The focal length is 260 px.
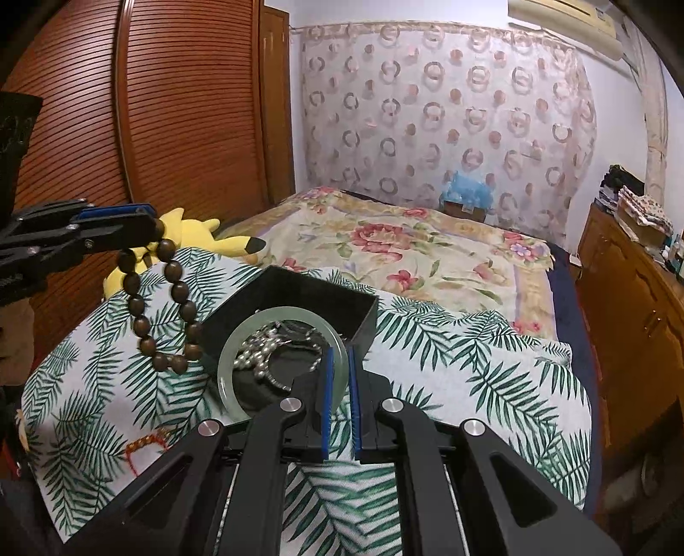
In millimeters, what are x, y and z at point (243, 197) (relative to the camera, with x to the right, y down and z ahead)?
(-483, -457, 1201)

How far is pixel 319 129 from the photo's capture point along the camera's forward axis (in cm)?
191.9

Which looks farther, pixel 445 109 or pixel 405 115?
pixel 405 115

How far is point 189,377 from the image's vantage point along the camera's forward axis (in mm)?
228

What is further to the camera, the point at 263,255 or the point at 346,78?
the point at 346,78

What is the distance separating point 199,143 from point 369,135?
1.350 metres

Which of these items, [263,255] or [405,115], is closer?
[263,255]

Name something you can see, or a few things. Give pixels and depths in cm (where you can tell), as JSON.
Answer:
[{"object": "pearl strand", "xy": [256, 354]}, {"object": "pale green bangle", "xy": [227, 373]}, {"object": "black box", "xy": [298, 295], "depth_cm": 27.5}, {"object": "thin red cord bracelet", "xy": [142, 445]}, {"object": "wooden bead bracelet", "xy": [163, 307]}, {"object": "leaf-print blanket", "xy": [469, 377], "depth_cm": 22.1}]

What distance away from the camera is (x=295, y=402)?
0.262ft

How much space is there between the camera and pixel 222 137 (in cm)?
95.2

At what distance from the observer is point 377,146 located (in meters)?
1.804

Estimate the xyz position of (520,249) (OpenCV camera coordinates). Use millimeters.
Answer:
(819, -181, 988)

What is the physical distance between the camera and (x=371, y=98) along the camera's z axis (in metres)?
1.589

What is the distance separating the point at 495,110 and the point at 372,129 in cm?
94.3

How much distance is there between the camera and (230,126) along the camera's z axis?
96.2cm

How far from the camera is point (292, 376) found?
230 millimetres

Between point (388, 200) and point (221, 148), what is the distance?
1.400 metres

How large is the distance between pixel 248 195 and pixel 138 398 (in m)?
1.212
